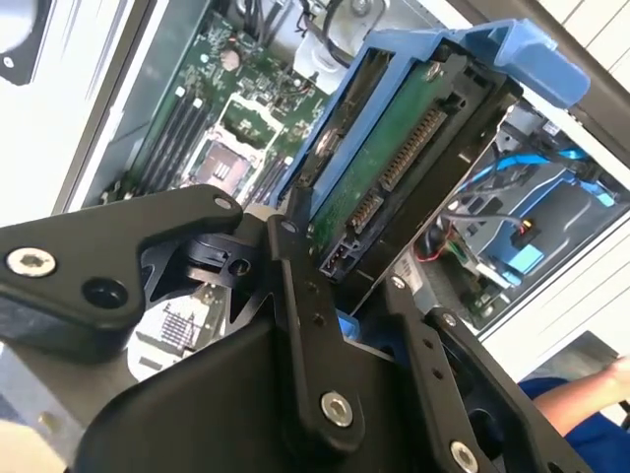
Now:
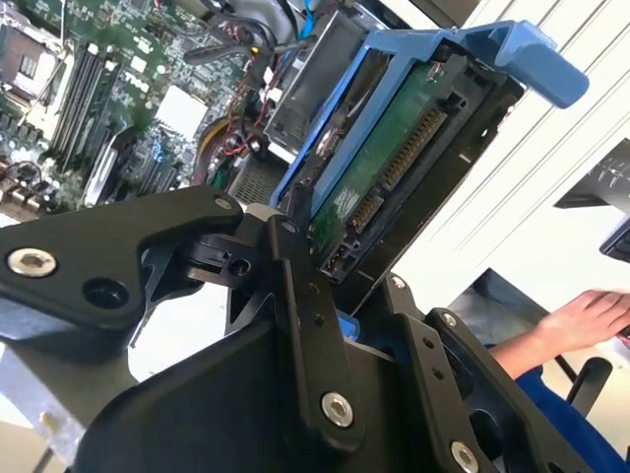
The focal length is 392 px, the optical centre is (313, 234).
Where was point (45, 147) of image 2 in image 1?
hidden
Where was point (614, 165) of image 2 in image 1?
out of view
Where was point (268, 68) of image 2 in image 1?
hidden
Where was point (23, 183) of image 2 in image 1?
hidden
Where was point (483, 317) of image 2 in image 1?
hidden
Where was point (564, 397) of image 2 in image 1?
[617, 426]
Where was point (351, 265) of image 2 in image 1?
moved
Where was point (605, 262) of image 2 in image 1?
out of view
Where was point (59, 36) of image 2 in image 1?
[253, 146]
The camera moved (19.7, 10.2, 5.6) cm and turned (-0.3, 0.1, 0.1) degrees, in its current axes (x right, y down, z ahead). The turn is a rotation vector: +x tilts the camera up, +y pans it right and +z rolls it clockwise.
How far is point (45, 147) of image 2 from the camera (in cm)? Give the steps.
Match in image 1: hidden, so can't triangulate
Depth by eye ≈ 46.5 cm
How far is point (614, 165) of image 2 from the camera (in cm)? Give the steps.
Match in image 1: out of view, so can't triangulate
Depth by eye ≈ 50.4 cm
